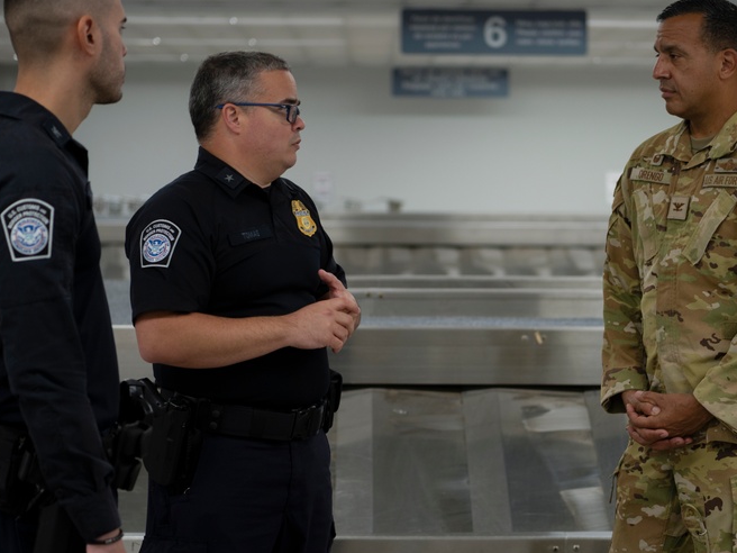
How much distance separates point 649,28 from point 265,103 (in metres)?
16.3

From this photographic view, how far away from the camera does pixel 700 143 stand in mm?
2384

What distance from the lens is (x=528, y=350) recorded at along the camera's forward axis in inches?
137

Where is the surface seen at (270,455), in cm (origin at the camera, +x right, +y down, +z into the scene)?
(-20, 37, 224)

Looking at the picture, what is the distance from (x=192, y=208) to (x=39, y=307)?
663 mm

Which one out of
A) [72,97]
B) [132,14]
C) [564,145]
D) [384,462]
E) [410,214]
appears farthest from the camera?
[564,145]

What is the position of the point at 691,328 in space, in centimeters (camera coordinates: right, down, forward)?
(70, 11, 234)

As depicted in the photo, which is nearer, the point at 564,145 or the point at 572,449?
the point at 572,449

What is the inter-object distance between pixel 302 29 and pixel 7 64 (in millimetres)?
8465

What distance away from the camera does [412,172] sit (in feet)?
77.2

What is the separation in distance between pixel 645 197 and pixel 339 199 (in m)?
20.7

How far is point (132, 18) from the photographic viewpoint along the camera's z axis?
16845 mm

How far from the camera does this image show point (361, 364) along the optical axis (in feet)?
11.6

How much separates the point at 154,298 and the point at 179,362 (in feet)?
0.45

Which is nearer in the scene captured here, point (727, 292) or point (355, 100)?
point (727, 292)

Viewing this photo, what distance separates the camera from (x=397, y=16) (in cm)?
1646

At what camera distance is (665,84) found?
7.84ft

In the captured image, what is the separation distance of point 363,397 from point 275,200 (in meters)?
1.36

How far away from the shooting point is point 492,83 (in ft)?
72.7

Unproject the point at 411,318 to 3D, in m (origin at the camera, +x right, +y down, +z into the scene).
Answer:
(0.19, 0.18, 4.73)

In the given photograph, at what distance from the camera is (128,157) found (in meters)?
23.6

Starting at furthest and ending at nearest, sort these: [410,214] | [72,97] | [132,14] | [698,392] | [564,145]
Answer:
1. [564,145]
2. [132,14]
3. [410,214]
4. [698,392]
5. [72,97]

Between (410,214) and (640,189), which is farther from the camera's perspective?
(410,214)
